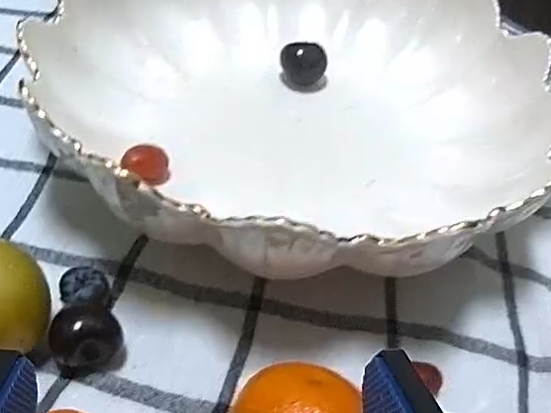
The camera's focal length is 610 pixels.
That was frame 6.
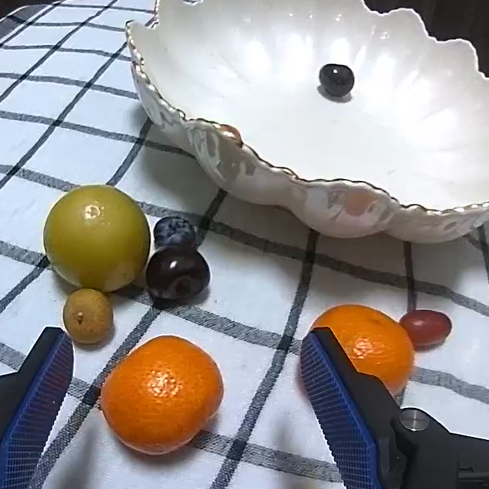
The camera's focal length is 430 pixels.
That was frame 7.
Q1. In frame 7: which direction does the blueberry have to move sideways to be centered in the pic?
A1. right

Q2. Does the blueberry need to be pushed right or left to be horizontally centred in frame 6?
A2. right

